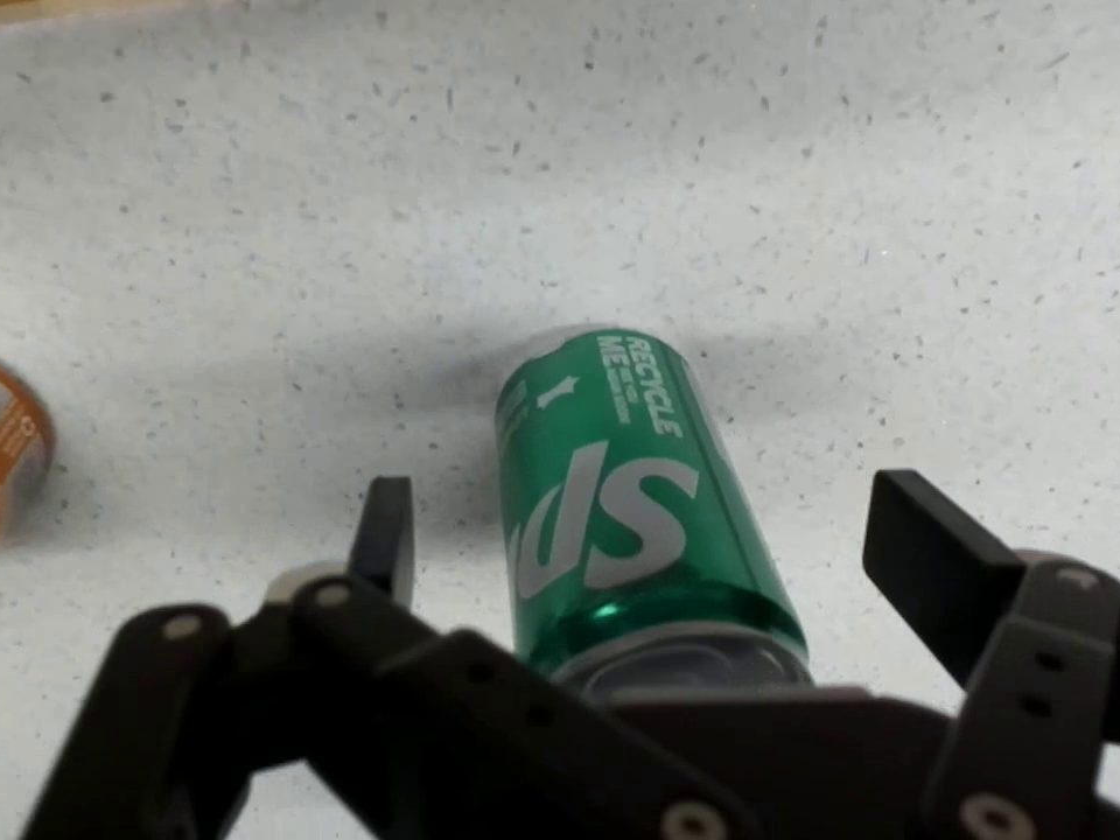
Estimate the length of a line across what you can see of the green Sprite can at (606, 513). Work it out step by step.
Actual size: about 5.3 cm
Opposite edges: (504, 524), (744, 499)
Size in the image = sqrt((744 - 504)^2 + (524 - 499)^2) = 241 px
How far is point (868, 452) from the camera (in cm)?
25.8
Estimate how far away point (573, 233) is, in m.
0.21
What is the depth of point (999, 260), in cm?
22.2
